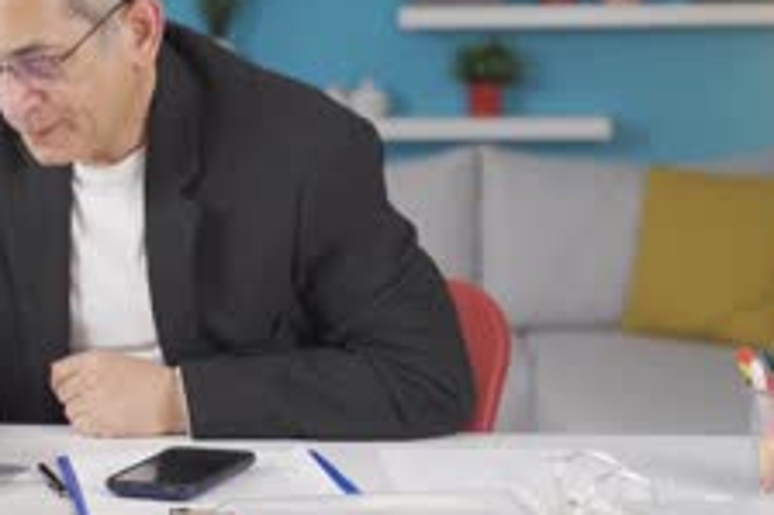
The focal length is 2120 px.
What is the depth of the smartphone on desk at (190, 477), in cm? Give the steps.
Endpoints: (111, 473), (241, 473)
Physical span ≈ 10.8 cm
Span in the image = 241 − 111 = 130 px
Distance from the camera = focal length × physical span / span in the image = 2120 × 10.8 / 130 = 176.1 cm
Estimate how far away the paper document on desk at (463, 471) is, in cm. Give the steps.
Endpoints: (384, 467), (557, 467)
Physical span ≈ 15.1 cm
Span in the image = 557 − 384 = 173 px
Distance from the camera = focal length × physical span / span in the image = 2120 × 15.1 / 173 = 185.0 cm
